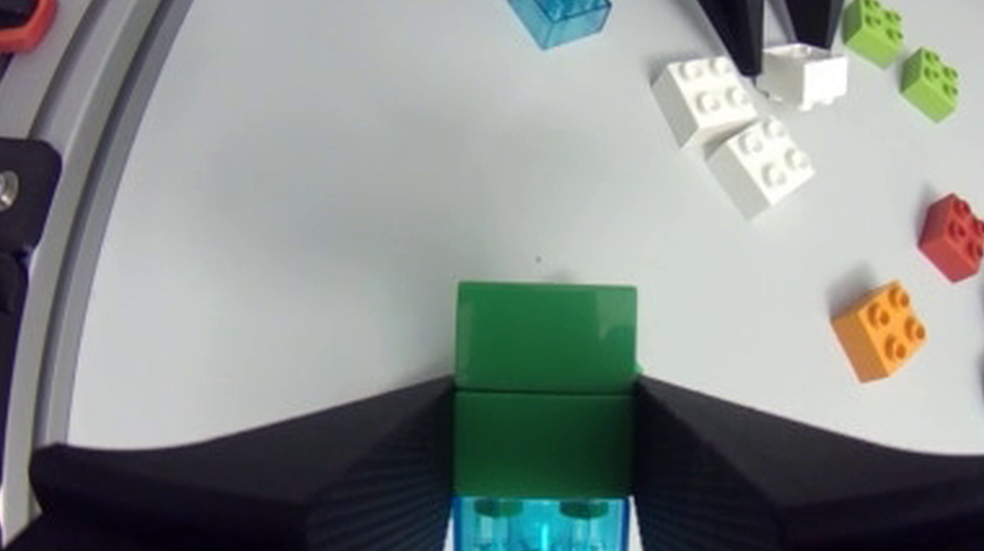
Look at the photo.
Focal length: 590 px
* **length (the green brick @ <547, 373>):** 3.1 centimeters
